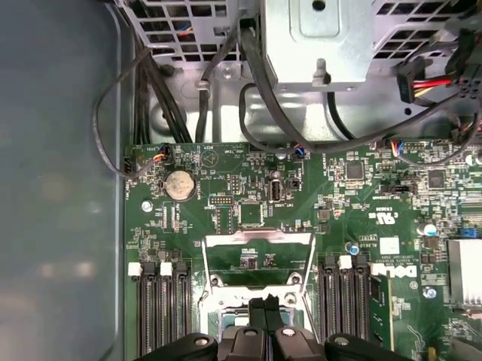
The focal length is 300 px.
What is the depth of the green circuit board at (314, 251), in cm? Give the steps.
Real size ≈ 22.4 cm
Edges: (125, 251), (446, 252)
Apparent size = √((446 - 125)² + (252 - 251)²) = 321 px
Distance = focal length × real size / apparent size = 300 × 22.4 / 321 = 20.9 cm
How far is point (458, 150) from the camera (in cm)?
20.3
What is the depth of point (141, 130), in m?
0.225
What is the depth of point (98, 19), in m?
0.180
